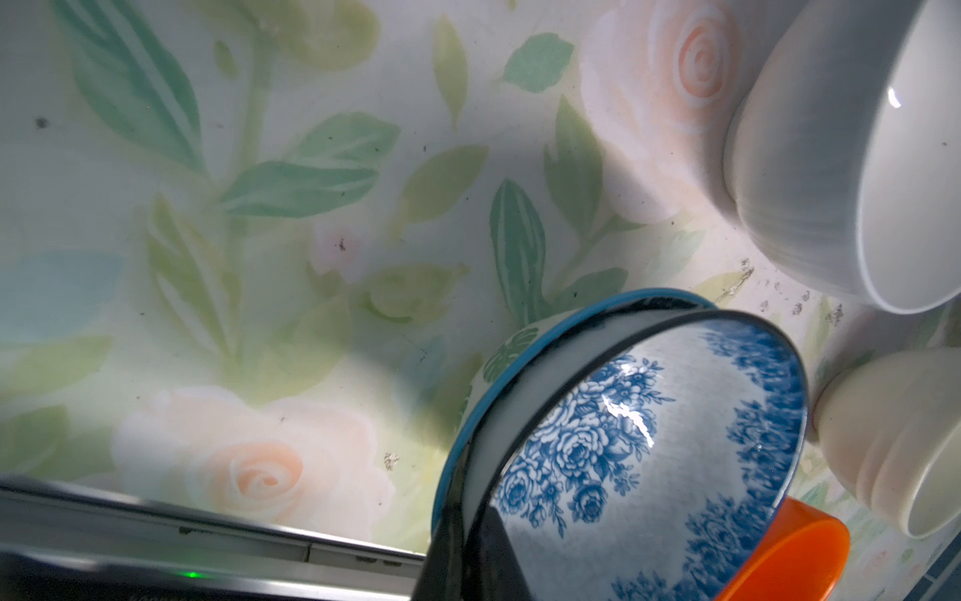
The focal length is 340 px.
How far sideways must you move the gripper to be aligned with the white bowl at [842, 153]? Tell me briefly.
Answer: Around 4.1 in right.
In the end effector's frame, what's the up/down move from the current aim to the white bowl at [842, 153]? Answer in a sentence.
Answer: Go 3.3 in up.
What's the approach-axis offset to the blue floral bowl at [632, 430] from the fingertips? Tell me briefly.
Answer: Approx. 1.6 in.
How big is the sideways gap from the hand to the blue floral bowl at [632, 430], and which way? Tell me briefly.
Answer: 2.6 in right.
